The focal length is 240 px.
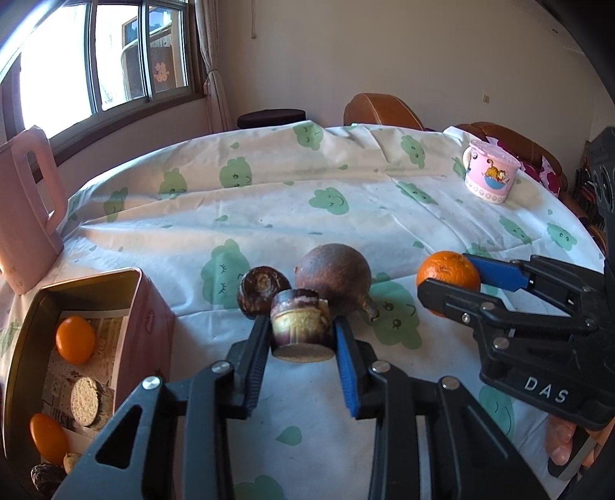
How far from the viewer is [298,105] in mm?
1962

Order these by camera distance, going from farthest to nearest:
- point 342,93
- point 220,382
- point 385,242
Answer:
point 342,93, point 385,242, point 220,382

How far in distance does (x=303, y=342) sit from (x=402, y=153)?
0.35 m

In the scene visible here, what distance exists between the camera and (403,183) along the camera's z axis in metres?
0.30

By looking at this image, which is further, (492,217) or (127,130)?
(127,130)

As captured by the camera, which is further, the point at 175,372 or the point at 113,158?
the point at 113,158

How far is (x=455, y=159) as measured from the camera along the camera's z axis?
34.5 cm

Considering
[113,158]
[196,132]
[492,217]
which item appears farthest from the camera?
[196,132]

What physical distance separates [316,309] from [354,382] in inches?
1.78

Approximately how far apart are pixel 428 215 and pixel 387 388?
0.23 meters

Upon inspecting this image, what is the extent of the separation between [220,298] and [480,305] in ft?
0.55

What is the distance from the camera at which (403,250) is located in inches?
7.95

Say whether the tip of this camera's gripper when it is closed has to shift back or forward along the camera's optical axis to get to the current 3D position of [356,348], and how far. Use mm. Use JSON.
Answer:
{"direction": "back", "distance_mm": 40}

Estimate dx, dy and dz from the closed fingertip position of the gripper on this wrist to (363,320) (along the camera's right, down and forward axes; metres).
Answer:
(0.043, 0.004, 0.022)

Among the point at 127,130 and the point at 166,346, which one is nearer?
the point at 166,346

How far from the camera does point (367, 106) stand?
113.0 centimetres

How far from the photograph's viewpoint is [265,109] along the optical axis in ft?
6.54

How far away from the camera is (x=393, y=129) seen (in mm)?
341

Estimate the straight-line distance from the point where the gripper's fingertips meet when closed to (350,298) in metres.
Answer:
0.03

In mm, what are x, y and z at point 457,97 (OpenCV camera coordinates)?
(1663, -1753, 1590)

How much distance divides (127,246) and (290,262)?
0.19 metres

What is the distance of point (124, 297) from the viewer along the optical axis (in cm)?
14.4

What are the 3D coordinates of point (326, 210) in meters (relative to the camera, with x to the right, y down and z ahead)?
(0.028, -0.057, 0.251)

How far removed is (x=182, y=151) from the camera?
28.6 centimetres

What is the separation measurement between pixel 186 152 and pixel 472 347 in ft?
1.30

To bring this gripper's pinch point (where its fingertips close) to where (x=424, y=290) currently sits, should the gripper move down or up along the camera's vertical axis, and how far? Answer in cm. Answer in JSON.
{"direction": "up", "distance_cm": 2.0}

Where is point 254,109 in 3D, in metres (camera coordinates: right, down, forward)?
(-0.473, -1.567, 1.992)
